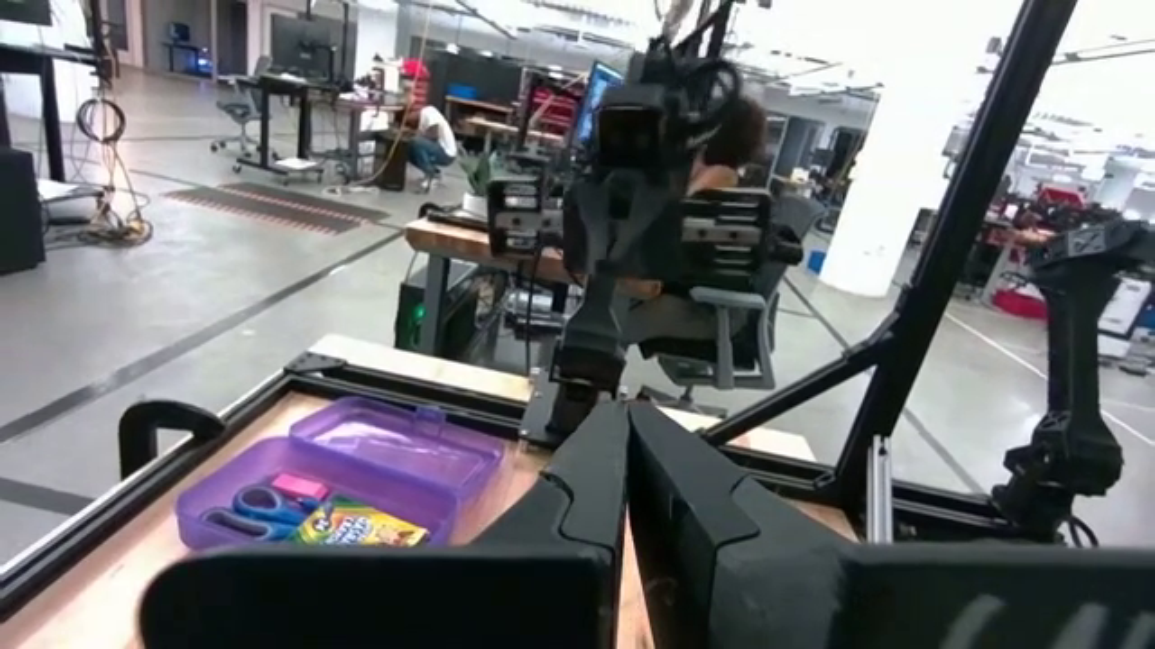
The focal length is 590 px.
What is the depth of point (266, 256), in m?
3.66
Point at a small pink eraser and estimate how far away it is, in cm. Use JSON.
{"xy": [296, 487], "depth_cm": 55.5}
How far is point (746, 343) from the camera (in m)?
1.80
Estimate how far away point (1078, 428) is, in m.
0.69
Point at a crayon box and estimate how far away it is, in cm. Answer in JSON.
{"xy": [361, 530], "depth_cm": 51.2}
